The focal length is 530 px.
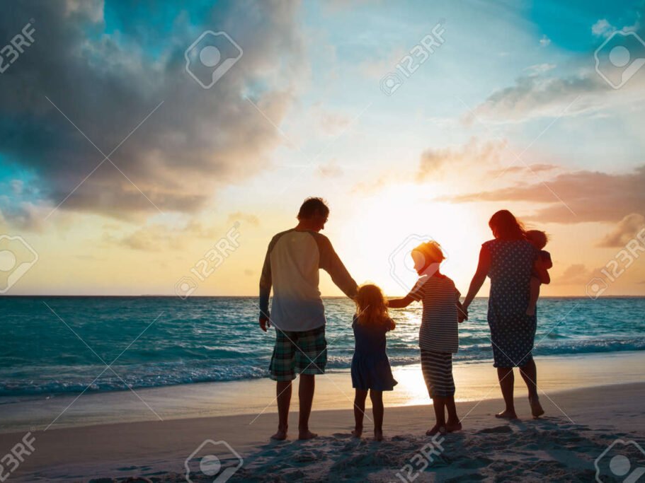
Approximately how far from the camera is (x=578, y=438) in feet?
12.6

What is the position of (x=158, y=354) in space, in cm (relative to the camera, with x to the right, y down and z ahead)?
(-461, 320, 1480)

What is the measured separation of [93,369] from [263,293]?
8.55m

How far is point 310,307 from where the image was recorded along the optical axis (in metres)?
4.18

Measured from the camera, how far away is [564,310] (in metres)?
44.7

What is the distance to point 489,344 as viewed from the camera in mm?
16392

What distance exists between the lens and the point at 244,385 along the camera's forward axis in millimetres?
8342

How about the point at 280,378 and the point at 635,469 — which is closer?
the point at 635,469

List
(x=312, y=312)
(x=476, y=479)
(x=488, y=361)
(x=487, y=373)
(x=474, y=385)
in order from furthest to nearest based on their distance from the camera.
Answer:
(x=488, y=361) > (x=487, y=373) > (x=474, y=385) > (x=312, y=312) > (x=476, y=479)

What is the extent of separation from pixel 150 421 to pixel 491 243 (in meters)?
3.95

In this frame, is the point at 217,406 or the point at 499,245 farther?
the point at 217,406

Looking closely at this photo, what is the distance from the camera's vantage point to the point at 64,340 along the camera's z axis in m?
18.0

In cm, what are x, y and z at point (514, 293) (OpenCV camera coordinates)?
(169, 46, 468)

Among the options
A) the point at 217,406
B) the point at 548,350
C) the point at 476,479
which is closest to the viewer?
the point at 476,479

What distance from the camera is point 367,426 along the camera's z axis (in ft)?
16.1

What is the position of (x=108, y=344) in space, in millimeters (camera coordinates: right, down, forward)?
(-7237, 3480, 17726)

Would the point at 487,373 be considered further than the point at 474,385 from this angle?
Yes

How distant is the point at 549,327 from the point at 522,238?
75.8ft

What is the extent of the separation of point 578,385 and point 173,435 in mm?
6041

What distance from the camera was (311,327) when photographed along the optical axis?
4.17 m

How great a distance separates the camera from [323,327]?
4290 mm

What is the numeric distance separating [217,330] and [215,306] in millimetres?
18609

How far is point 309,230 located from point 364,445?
1716mm
